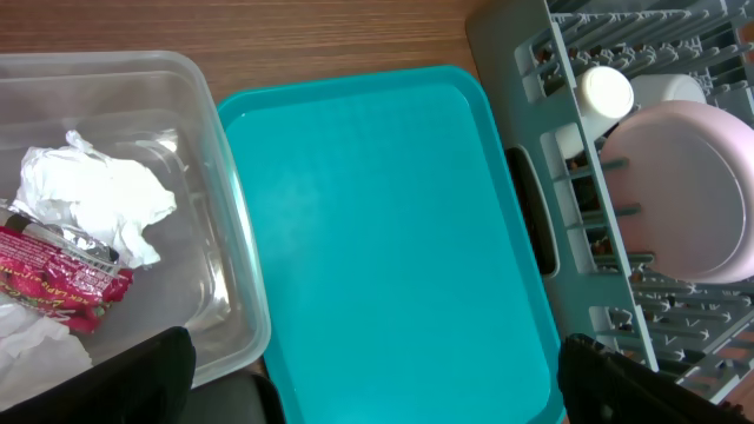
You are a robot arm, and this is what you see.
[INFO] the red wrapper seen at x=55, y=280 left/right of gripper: left
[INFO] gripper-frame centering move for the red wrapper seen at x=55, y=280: 19.4 centimeters to the left, 6.5 centimeters down
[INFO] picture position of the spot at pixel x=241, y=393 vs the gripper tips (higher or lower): lower
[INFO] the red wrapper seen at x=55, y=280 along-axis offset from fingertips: 11.6 centimeters
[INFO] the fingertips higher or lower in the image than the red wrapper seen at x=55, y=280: lower
